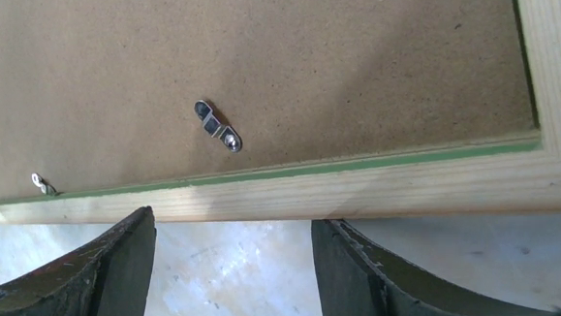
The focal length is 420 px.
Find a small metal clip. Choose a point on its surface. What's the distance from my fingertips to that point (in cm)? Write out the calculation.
Where the fingertips would meet: pixel (233, 214), depth ≈ 14.9 cm
Small metal clip: pixel (219, 130), depth ≈ 16.1 cm
Ahead = object depth - fingertip depth = 16.1 - 14.9 = 1.2 cm
Right of the fingertips ≈ -0.6 cm
Down from the fingertips ≈ -3.1 cm
Straight-line distance = √(ahead² + right² + down²) = √(1.2² + (-0.6)² + (-3.1)²) = 3.4 cm
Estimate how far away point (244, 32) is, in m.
0.141
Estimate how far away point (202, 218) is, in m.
0.173
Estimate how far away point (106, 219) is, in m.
0.223
